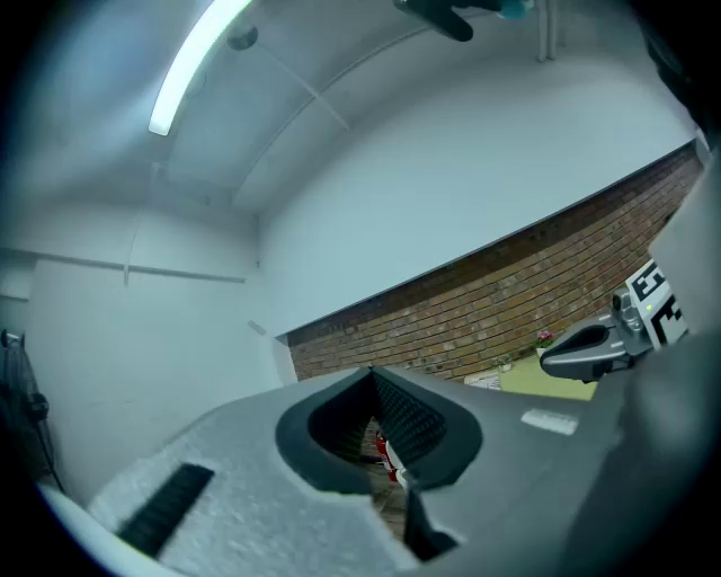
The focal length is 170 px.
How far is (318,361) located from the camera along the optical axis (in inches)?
57.16

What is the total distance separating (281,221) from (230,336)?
130.8 cm

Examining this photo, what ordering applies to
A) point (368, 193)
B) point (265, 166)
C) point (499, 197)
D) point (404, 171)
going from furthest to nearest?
point (265, 166)
point (368, 193)
point (404, 171)
point (499, 197)

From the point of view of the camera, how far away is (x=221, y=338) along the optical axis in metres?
1.269

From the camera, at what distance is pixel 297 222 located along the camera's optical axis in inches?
60.79

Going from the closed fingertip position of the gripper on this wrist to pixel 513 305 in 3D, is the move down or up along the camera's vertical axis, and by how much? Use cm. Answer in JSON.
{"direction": "down", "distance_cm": 6.5}

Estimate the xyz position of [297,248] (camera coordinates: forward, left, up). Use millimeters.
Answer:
(1502, 616, 342)

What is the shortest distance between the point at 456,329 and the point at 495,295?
11.78 inches

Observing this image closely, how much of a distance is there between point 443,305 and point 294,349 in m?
1.480

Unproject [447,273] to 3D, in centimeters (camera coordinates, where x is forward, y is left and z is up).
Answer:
(98.6, -51.7, 7.3)

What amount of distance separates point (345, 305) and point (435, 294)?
607mm

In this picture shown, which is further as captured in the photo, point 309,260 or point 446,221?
point 309,260

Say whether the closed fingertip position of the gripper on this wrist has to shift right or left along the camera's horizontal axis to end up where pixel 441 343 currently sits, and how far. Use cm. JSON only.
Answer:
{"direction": "right", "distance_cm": 46.6}

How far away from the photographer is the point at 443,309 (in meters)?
0.980

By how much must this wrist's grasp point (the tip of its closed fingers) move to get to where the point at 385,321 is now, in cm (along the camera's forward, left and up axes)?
(105.6, -14.4, -20.3)

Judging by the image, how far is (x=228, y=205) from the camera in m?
1.717

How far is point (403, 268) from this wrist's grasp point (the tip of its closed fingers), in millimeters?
919

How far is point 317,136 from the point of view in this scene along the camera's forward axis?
1.360m

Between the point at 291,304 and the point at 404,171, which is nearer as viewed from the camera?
the point at 404,171

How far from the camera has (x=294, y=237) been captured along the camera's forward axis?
5.071 ft

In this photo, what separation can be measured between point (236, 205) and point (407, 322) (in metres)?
2.434

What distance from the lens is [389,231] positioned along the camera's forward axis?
105.5 centimetres

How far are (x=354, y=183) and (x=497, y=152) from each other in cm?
103.2

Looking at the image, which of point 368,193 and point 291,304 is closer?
point 368,193

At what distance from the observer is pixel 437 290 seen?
1010 mm

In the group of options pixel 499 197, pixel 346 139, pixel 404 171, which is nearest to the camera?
pixel 499 197

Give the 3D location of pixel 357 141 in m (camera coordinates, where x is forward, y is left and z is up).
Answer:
(1.258, 0.058, 1.296)
